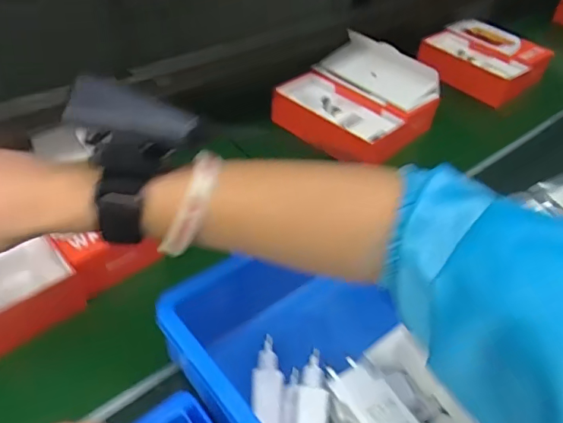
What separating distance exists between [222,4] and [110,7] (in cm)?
27.1

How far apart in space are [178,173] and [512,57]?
0.772 m

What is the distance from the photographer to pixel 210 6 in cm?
112.5

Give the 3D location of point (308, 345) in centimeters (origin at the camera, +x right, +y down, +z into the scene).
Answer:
(2.5, 12.5, 44.5)

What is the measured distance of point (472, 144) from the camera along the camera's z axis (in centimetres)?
81.8

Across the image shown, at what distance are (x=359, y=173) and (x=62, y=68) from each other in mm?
1115

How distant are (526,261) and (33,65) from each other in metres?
1.234

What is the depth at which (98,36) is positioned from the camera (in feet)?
3.815

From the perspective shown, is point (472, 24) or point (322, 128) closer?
point (322, 128)

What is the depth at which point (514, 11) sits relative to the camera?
132.3 cm

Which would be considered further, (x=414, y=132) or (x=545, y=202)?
(x=414, y=132)

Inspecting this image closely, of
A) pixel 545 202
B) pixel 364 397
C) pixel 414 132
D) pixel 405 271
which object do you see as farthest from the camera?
pixel 414 132

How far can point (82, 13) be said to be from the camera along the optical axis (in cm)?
113.5

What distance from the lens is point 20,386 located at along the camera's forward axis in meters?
0.477

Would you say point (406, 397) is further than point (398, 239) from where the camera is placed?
Yes

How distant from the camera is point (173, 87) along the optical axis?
0.788 m

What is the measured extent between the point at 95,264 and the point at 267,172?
9.39 inches

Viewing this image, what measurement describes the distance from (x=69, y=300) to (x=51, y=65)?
0.929 metres

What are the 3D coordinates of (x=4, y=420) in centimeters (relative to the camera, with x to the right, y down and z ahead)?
(-26.9, 20.3, 46.2)

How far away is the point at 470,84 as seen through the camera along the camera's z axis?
32.03 inches

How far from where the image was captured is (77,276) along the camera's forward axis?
0.435m

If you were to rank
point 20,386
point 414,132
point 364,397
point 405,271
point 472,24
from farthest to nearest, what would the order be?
point 472,24 → point 414,132 → point 20,386 → point 364,397 → point 405,271

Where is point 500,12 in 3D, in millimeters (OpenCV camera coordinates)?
(645, -586, 1398)
